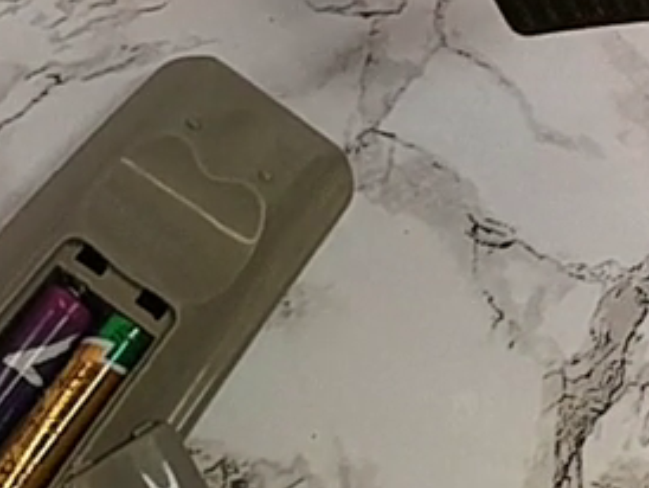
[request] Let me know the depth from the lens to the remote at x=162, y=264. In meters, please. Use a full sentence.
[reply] The remote at x=162, y=264 appears at a camera distance of 0.135 meters.
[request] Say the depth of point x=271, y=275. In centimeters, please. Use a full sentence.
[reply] Seen from the camera, point x=271, y=275 lies at a depth of 14.6 centimeters.
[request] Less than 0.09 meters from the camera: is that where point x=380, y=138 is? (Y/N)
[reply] N
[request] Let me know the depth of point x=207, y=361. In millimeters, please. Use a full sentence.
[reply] From where the picture was taken, point x=207, y=361 is about 135 millimeters away.
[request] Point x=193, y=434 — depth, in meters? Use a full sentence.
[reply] From the lens, point x=193, y=434 is about 0.147 meters away.
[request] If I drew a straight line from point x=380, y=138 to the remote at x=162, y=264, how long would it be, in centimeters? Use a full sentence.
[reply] The distance from point x=380, y=138 to the remote at x=162, y=264 is 7.7 centimeters.
